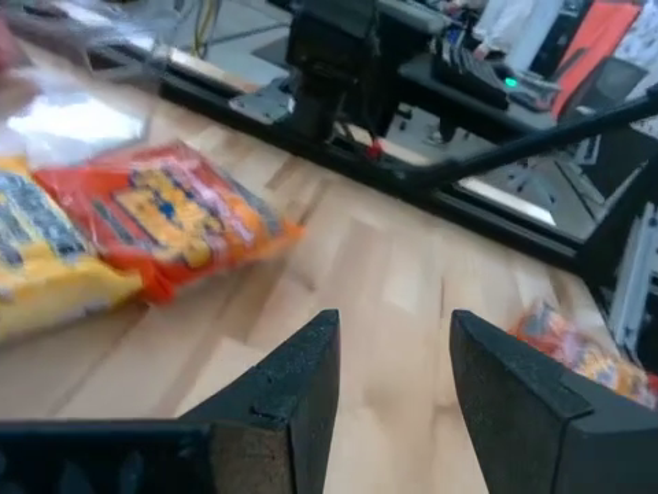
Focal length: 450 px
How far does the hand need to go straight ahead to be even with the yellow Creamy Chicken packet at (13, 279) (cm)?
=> around 8 cm
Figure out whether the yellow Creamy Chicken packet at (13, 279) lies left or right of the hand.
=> left
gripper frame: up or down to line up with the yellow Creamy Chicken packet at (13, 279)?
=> down
